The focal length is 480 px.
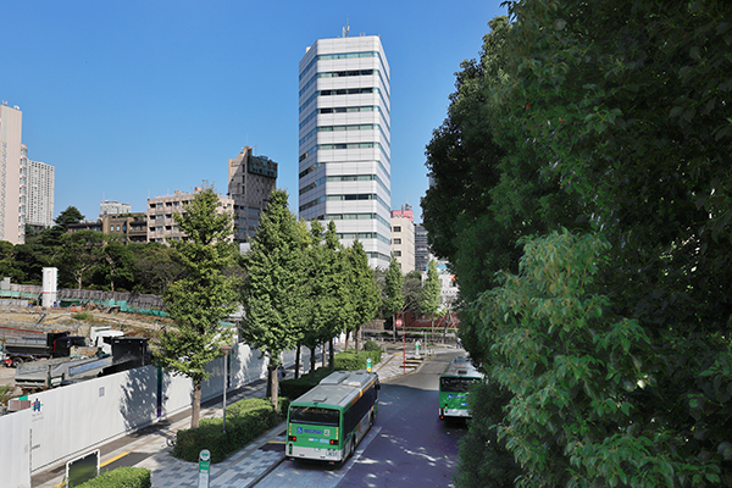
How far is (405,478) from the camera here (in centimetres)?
1602

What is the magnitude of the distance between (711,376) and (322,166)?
223ft

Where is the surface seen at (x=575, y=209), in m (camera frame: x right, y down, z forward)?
(2.90, -0.48, 6.70)

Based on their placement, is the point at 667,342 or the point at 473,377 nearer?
the point at 667,342

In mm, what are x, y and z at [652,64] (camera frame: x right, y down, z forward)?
(2563, -1612, 4328)

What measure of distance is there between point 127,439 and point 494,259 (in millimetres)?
15767

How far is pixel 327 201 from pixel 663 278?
65.5 meters

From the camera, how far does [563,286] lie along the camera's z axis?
13.3 ft

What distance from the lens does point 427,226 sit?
20016mm

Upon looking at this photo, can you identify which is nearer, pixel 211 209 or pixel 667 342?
pixel 667 342

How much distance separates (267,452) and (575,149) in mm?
16971

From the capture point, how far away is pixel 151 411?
68.1ft

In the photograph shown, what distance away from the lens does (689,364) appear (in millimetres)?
3887

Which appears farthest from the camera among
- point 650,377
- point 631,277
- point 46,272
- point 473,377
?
point 46,272

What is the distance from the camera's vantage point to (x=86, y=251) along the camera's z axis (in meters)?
71.6

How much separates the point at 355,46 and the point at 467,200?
58.8 m

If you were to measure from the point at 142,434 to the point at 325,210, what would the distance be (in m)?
51.6

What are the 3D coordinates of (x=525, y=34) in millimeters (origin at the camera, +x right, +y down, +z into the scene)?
(1609, -2115, 4883)

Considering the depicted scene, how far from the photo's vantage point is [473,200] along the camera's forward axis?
17312 mm

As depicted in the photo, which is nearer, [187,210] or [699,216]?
[699,216]

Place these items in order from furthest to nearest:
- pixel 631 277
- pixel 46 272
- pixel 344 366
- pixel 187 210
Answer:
pixel 46 272 → pixel 344 366 → pixel 187 210 → pixel 631 277

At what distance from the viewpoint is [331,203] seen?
226ft

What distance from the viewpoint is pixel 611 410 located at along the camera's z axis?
3.83 meters
